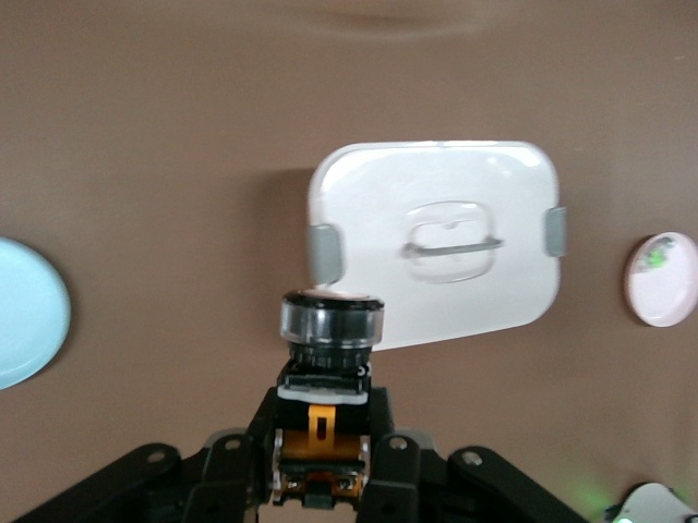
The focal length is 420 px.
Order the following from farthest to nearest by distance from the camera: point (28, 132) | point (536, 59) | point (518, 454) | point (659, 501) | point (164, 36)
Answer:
1. point (659, 501)
2. point (518, 454)
3. point (536, 59)
4. point (164, 36)
5. point (28, 132)

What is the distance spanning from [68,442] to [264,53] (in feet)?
1.888

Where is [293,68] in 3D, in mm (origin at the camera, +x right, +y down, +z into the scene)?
(-82, -276, 586)

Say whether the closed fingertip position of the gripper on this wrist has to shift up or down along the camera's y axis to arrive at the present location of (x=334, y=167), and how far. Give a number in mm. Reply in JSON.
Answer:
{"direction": "up", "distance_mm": 170}

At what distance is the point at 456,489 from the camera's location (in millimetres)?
105

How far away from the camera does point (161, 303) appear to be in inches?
22.10

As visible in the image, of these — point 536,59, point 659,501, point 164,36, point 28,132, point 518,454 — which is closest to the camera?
point 28,132

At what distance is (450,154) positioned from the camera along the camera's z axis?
0.500m

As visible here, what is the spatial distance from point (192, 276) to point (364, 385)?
1.607 ft

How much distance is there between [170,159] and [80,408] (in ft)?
1.126

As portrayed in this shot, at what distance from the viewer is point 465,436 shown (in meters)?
0.719

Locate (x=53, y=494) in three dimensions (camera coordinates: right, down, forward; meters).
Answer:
(-0.385, 0.294, 0.541)

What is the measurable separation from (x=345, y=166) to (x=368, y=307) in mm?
350

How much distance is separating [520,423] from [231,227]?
0.600m

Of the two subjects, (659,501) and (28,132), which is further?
(659,501)

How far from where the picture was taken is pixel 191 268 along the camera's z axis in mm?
568

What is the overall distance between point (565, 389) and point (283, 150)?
0.655 m

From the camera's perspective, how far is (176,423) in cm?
57.8

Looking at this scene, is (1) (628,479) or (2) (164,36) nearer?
(2) (164,36)

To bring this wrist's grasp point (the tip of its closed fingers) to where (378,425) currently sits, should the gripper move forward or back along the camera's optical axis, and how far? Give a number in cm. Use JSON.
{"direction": "back", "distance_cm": 3.4}

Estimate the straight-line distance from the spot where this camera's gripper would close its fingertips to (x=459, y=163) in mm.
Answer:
411

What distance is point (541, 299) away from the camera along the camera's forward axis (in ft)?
1.842

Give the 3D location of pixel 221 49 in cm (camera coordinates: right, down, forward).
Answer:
(-17.3, -28.8, 55.7)

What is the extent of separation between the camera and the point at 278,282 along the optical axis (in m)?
0.604

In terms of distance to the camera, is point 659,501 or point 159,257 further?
point 659,501

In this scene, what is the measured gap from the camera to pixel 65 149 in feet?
1.687

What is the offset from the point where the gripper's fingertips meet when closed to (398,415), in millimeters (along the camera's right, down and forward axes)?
(84, 178, 513)
